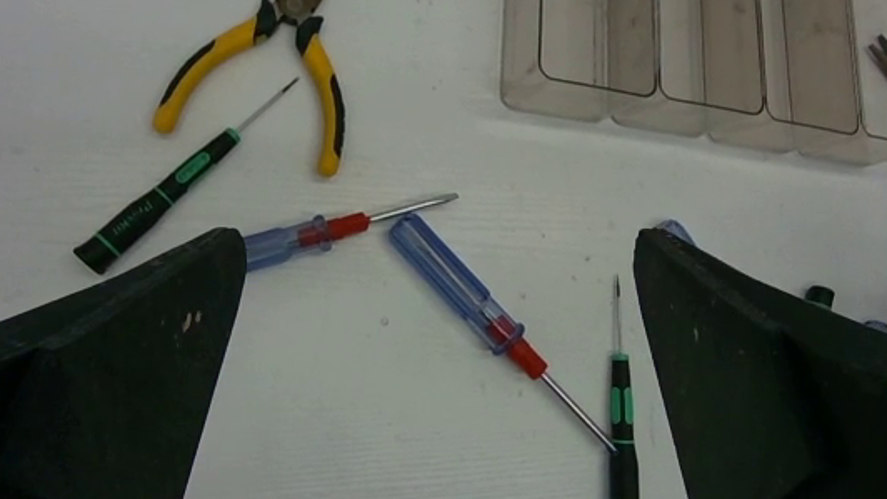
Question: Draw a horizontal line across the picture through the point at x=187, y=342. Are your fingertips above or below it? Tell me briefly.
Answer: In the picture, the fingertips are above the point at x=187, y=342.

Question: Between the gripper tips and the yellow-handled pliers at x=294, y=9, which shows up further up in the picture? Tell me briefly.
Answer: In the picture, the yellow-handled pliers at x=294, y=9 appears further up.

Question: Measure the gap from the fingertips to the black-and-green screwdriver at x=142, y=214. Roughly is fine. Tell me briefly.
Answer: From the end effector fingertips to the black-and-green screwdriver at x=142, y=214 it is 23 centimeters.

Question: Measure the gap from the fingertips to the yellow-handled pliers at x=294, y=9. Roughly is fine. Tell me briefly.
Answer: From the end effector fingertips to the yellow-handled pliers at x=294, y=9 it is 26 centimeters.

